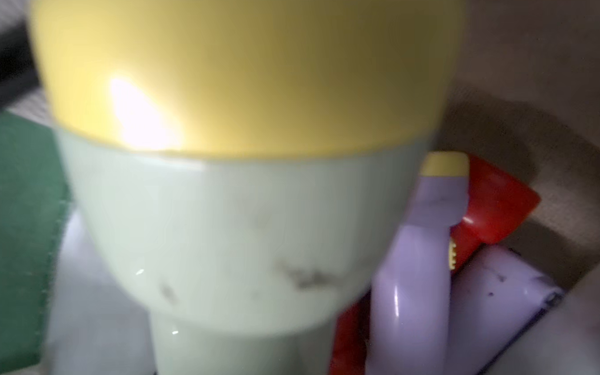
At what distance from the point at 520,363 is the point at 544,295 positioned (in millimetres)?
35

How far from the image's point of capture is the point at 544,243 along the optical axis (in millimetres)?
199

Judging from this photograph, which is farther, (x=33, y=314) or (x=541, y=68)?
(x=541, y=68)

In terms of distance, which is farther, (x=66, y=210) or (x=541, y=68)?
(x=541, y=68)

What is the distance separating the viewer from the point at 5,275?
7.0cm

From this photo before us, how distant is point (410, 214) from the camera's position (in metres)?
0.157

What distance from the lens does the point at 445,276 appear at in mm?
166

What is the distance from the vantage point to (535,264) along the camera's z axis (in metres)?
0.200

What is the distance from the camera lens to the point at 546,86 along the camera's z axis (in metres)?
0.202

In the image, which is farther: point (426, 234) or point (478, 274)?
point (478, 274)

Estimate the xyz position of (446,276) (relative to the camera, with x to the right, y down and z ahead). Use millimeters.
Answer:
(72, 43, 166)

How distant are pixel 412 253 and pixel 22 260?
6.39 inches

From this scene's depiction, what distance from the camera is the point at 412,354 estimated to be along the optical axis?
163 mm

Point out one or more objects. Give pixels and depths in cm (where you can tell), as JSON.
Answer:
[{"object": "red flashlight", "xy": [497, 207], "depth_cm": 17.9}, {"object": "pale green flashlight", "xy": [238, 230]}, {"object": "lilac flashlight", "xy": [418, 313], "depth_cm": 16.3}]

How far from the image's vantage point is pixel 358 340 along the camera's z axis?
0.628 feet

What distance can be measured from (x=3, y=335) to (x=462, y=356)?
21.7 cm

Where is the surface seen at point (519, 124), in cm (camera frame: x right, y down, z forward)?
(12.5, -3.3, 20.5)

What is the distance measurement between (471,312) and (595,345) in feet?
0.153
